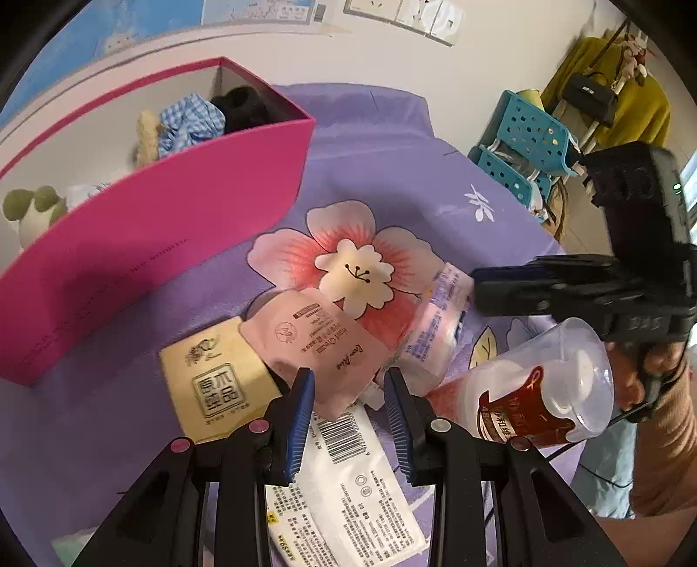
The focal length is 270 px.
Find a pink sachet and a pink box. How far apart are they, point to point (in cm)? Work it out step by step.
Pink sachet: at (323, 345), depth ~ 14.7 cm
Pink box: at (144, 244), depth ~ 11.8 cm
Difference across the image ~ 11.8 cm
Depth difference = 14.7 - 11.8 = 2.9 cm
Distance = sqrt(difference across the image**2 + depth difference**2) = sqrt(11.8**2 + 2.9**2) = 12.2 cm
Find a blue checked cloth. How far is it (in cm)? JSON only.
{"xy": [187, 122], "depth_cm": 11.3}
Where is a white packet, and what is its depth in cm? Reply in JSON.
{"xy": [349, 489], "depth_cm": 12.0}
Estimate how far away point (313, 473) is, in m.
0.12
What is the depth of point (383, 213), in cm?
24.1
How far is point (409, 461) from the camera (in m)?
0.07
